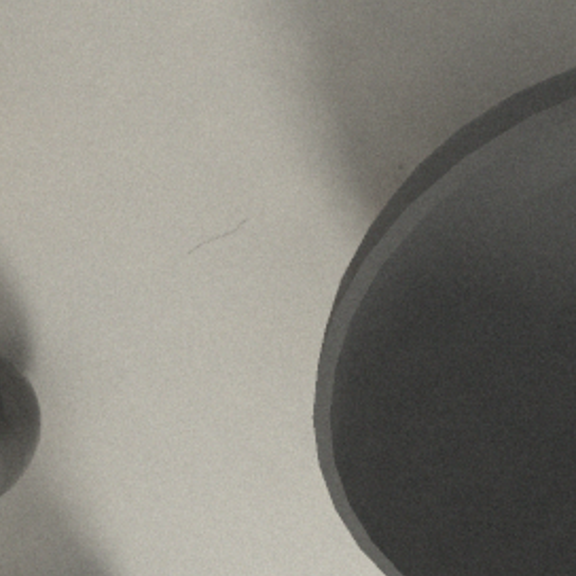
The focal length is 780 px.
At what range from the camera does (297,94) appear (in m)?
0.169

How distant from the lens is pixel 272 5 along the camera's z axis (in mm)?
159

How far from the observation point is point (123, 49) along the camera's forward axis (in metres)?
0.166

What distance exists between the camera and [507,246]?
0.597 ft

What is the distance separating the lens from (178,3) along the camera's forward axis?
16.0cm
